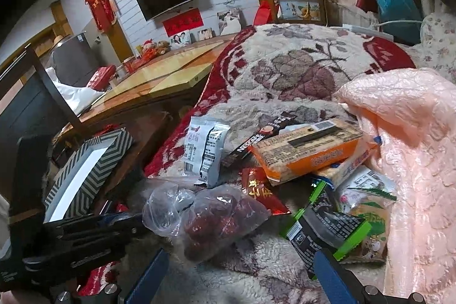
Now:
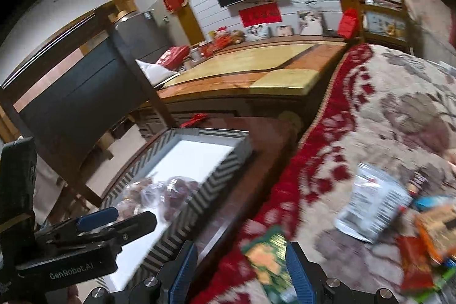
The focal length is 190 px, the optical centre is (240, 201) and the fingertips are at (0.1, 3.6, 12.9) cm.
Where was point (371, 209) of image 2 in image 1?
[197, 152]
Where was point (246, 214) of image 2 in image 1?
[122, 191]
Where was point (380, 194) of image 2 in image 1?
[202, 136]
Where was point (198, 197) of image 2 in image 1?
[88, 185]
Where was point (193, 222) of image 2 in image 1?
[87, 205]
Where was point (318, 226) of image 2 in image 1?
[168, 183]
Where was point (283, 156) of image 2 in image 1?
[159, 140]
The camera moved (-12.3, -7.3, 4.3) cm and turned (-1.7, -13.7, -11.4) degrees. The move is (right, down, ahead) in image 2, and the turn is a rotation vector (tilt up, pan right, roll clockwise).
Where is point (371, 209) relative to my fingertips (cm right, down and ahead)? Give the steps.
Match in image 1: (197, 152)
Lens distortion: too large to triangulate
Depth by eye ≈ 16.4 cm
Right of the camera ≈ 13.6 cm
Down from the camera ≈ 0.8 cm
From the fingertips = (right, down, depth) - fingertips = (13.6, 0.8, 16.4) - (0.1, 3.6, 12.9) = (13.5, -2.8, 3.5) cm
Would the fingertips close on that exact spot? no
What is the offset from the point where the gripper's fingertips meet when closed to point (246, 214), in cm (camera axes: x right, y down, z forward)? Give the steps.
Match in image 1: (122, 191)
Lens distortion: too large to triangulate
Depth by eye ≈ 25.5 cm
Right of the camera = (x - centre x) * depth / focal length = (246 - 240) * 25.5 / 190 = 0.8 cm
Down from the camera = (y - centre y) * depth / focal length = (214 - 201) * 25.5 / 190 = 1.7 cm
From the fingertips = (right, down, depth) - fingertips = (0.8, 1.7, 25.5) - (0.1, 3.6, 12.9) = (0.7, -1.9, 12.6) cm
Would the fingertips close on that exact spot? no
